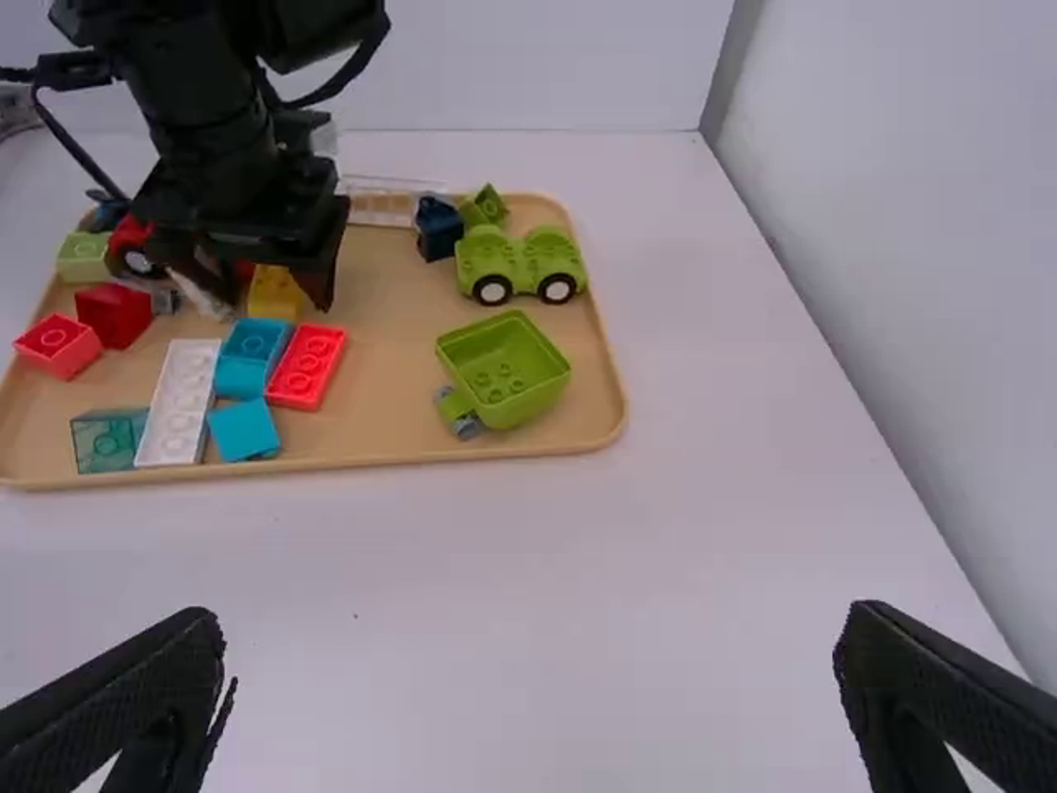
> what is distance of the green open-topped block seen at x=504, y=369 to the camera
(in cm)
It's about 41.3 cm away.
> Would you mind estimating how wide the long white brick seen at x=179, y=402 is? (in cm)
About 3.5 cm across.
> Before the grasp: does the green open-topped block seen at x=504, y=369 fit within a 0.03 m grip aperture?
no
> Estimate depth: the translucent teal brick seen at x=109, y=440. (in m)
0.367 m, roughly.
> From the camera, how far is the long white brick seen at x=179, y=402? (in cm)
Roughly 38.7 cm from the viewpoint.
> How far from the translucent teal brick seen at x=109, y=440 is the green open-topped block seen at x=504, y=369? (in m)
It comes to 0.233 m.
